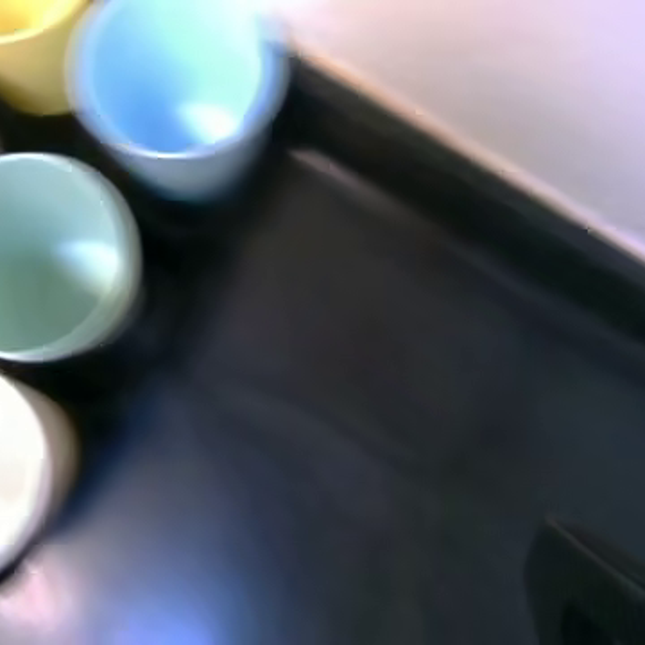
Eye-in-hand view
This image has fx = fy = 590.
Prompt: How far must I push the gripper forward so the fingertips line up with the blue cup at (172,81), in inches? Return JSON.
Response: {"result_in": 7.3}

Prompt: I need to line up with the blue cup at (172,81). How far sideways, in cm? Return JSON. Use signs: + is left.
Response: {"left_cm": 4.1}

